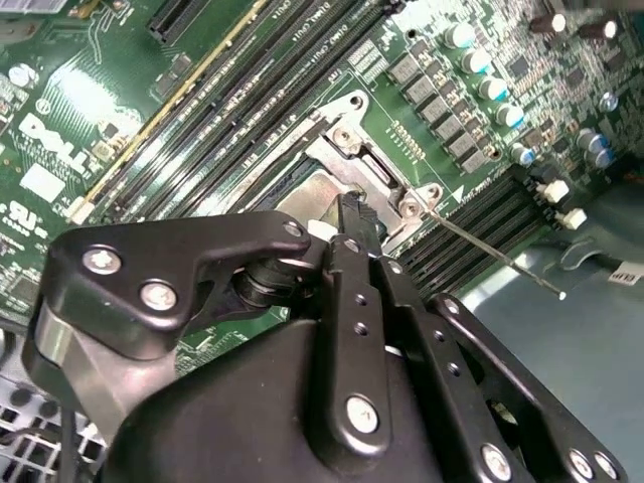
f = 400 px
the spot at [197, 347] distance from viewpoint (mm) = 214
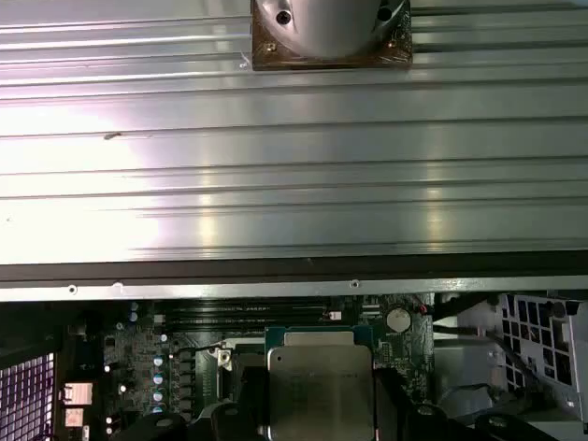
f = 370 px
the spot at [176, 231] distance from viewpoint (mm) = 361
